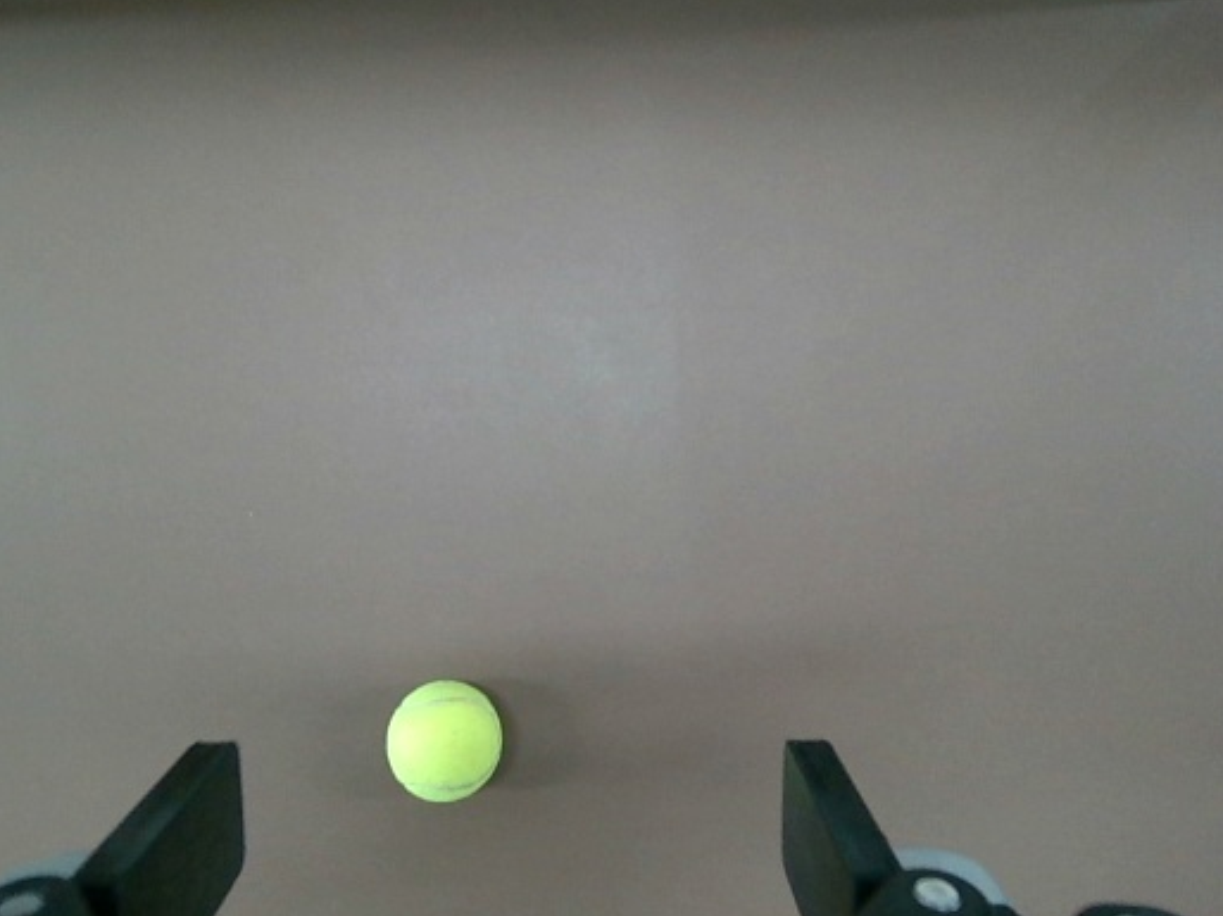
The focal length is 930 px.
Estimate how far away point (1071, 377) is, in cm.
55.6
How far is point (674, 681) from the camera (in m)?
0.547
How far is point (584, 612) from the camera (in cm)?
54.8
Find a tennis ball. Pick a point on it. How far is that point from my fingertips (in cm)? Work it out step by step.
Where the fingertips would meet: pixel (515, 761), depth ≈ 16.4 cm
Tennis ball: pixel (448, 729), depth ≈ 50.8 cm
Ahead = object depth - fingertip depth = 50.8 - 16.4 = 34.4 cm
Right of the fingertips ≈ -5.9 cm
Down from the fingertips ≈ 11.3 cm
Straight-line distance = sqrt(ahead^2 + right^2 + down^2) = sqrt(34.4^2 + (-5.9)^2 + 11.3^2) = 36.7 cm
